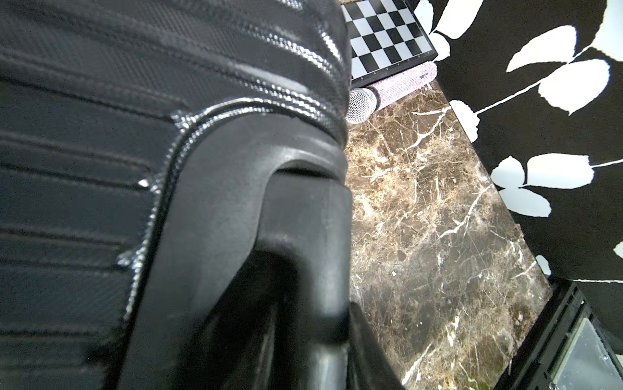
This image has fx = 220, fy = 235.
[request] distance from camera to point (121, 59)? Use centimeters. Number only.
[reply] 5.5
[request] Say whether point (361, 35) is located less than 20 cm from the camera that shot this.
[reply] No
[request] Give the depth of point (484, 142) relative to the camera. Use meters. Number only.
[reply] 0.497
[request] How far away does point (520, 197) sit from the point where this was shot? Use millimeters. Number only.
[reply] 485
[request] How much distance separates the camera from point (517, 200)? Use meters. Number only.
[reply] 0.492
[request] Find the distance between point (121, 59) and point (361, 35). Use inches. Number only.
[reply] 16.5
